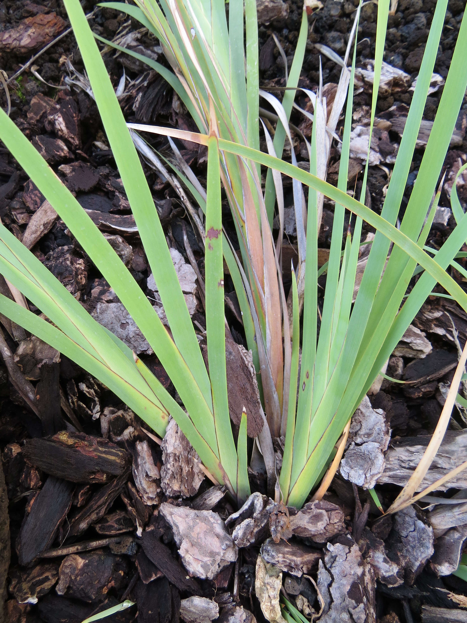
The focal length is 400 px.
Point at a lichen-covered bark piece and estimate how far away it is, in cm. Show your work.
Pixel: (366, 445)
Edge pixels: (360, 485), (367, 397)
Span in pixels = sqrt((367 - 360)**2 + (485 - 397)**2) = 88 px
True span ~ 6.1 cm
Depth = focal length * true span / span in pixels = 400 * 6.1 / 88 = 27.7 cm
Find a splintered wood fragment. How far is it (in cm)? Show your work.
Pixel: (76, 457)
Edge pixels: (23, 450), (129, 464)
Span in pixels = sqrt((129 - 23)**2 + (464 - 450)**2) = 107 px
True span ~ 7.4 cm
Depth = focal length * true span / span in pixels = 400 * 7.4 / 107 = 27.7 cm
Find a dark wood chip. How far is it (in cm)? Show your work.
Pixel: (44, 518)
Edge pixels: (22, 564), (63, 480)
Span in pixels = sqrt((63 - 22)**2 + (564 - 480)**2) = 93 px
True span ~ 6.4 cm
Depth = focal length * true span / span in pixels = 400 * 6.4 / 93 = 27.5 cm
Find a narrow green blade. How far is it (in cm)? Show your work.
Pixel: (217, 313)
Edge pixels: (212, 136), (234, 485)
Span in pixels = sqrt((234 - 212)**2 + (485 - 136)**2) = 350 px
True span ~ 18.1 cm
Depth = focal length * true span / span in pixels = 400 * 18.1 / 350 = 20.7 cm
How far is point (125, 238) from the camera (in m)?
0.351
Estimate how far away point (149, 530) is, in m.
0.265
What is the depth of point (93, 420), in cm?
30.6
